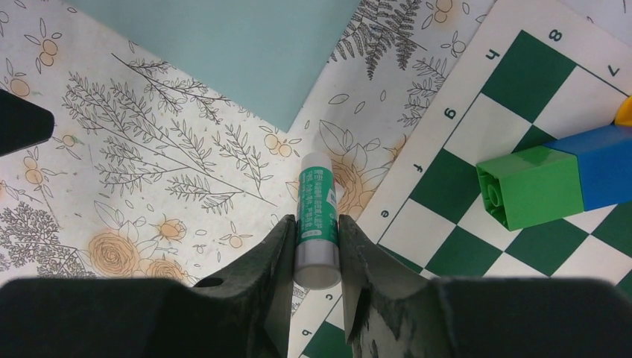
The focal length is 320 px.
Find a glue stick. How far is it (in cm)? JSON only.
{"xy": [317, 261], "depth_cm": 12.3}
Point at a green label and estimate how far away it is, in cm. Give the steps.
Location: (317, 193)
Endpoints: (298, 205), (335, 206)
Apparent size = √((335 − 298)² + (206 − 205)²) = 37 px
Real size ≈ 1.7 cm
Depth = focal length × real size / apparent size = 320 × 1.7 / 37 = 14.7 cm
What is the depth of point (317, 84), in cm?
19.2
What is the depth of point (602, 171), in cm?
16.1
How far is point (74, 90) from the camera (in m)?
0.207
